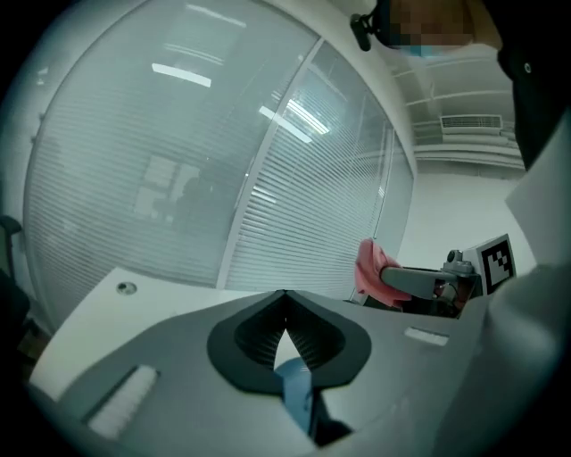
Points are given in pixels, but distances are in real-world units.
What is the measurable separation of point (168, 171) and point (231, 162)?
217 millimetres

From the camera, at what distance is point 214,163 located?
40.7 centimetres

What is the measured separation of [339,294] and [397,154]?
5.463 feet

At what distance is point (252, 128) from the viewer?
0.437 meters

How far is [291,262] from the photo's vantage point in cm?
65.0

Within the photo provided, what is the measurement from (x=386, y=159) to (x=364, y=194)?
0.592 meters

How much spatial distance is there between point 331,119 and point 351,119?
23.7 centimetres

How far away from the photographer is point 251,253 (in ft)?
1.759

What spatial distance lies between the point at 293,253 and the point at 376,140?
117.4 centimetres

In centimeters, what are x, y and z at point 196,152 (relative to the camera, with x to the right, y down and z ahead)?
(-29.6, -24.8, 36.8)

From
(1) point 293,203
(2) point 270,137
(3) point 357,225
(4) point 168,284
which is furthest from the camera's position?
(3) point 357,225

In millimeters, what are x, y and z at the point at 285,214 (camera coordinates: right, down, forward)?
(-3, -52, 583)

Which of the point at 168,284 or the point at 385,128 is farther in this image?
the point at 385,128

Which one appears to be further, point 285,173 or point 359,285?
point 285,173

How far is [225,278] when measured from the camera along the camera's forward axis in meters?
0.481

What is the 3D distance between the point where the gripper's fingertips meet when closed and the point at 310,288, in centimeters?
73.7

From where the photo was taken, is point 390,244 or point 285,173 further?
point 390,244

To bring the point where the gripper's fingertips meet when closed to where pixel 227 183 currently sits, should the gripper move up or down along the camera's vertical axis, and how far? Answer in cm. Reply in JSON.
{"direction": "up", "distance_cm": 20.6}

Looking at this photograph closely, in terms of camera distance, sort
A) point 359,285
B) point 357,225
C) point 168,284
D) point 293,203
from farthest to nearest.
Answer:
point 357,225, point 293,203, point 168,284, point 359,285

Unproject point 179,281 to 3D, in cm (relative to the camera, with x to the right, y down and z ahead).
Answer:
(-39.8, 20.7, 40.9)

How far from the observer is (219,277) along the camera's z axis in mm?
469

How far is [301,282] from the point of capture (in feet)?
2.336

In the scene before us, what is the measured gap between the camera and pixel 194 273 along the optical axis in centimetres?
44.0

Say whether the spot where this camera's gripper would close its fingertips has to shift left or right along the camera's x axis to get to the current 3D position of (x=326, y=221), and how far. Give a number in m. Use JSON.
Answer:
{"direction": "right", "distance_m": 0.215}

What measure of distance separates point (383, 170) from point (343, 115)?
2.164ft

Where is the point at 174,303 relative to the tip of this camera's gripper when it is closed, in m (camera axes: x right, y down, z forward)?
(-0.336, 0.176, 0.188)

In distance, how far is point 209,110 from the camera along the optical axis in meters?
0.346
